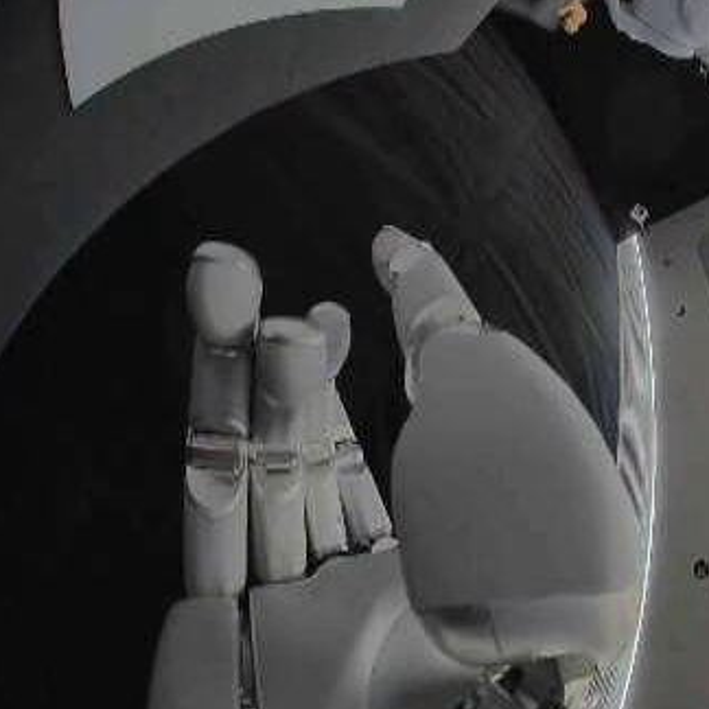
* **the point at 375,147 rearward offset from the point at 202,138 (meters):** 0.60
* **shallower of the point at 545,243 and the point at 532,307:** point at 532,307
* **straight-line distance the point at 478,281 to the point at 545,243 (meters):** 0.72
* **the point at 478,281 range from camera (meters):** 0.97
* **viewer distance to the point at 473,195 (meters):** 1.07
